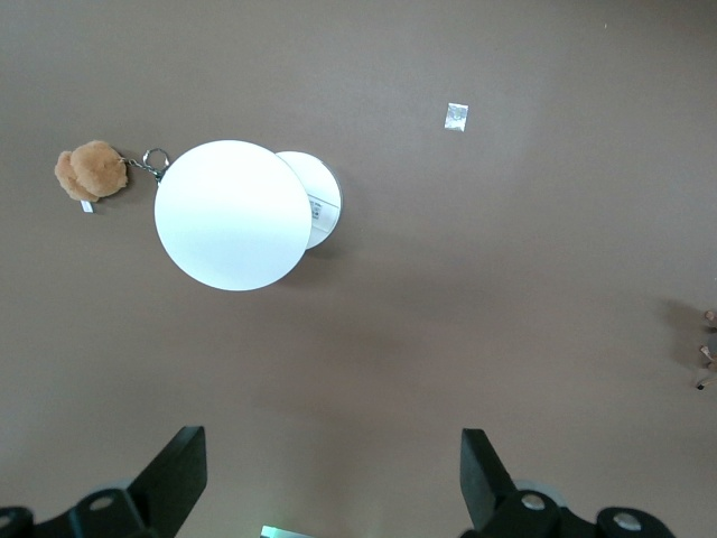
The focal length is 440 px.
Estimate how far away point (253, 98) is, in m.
0.517
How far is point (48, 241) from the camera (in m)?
0.560
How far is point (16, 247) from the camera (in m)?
0.563
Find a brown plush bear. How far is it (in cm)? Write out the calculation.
Position in the image: (91, 173)
Opposite edges: (61, 184), (121, 158)
Apparent size = √((121 − 61)² + (184 − 158)²) = 65 px
True size ≈ 7.6 cm
Depth = focal length × true size / apparent size = 440 × 7.6 / 65 = 51.4 cm
